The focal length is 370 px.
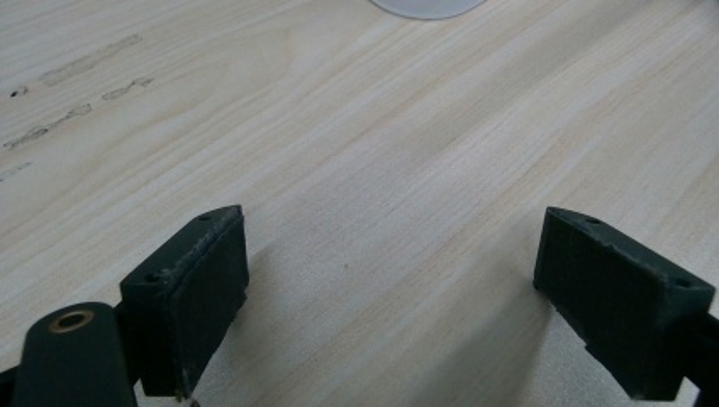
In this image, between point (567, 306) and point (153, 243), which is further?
point (153, 243)

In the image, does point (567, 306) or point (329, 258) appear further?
point (329, 258)

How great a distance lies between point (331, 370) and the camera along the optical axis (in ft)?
0.311

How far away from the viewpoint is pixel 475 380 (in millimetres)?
94

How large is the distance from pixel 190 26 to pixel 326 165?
9.4 cm

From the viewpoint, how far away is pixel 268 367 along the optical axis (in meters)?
0.095

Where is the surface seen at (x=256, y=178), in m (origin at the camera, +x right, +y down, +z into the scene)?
(-0.034, -0.008, 0.121)

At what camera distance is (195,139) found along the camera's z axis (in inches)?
5.05

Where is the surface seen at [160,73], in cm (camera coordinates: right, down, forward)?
(-7.8, -5.1, 14.3)

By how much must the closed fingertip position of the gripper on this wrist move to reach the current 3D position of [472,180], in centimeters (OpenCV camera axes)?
(2.7, -1.5, 0.8)

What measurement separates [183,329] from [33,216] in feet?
0.297

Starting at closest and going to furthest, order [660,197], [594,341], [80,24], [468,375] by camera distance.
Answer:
[594,341], [468,375], [660,197], [80,24]

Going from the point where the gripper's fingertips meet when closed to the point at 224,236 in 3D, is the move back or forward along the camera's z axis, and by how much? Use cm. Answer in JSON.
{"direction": "back", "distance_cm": 3.4}

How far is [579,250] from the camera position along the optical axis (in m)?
0.077

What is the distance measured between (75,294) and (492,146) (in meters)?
0.137

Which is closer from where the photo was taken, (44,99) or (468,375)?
(468,375)

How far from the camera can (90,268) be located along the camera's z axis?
0.352 ft

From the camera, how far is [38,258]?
0.109m

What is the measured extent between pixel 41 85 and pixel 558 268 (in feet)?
0.613

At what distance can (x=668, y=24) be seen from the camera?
15.8cm

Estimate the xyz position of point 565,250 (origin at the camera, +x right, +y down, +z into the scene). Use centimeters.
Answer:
(4.6, 1.0, 8.1)

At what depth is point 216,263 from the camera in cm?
7.6

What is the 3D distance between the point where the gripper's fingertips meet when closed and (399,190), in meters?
0.013

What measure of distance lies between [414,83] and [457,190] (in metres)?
0.048

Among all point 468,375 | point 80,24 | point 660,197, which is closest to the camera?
point 468,375

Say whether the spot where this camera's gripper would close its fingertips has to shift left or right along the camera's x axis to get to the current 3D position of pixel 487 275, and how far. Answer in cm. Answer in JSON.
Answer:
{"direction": "right", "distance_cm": 2.7}

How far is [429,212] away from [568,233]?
43 mm
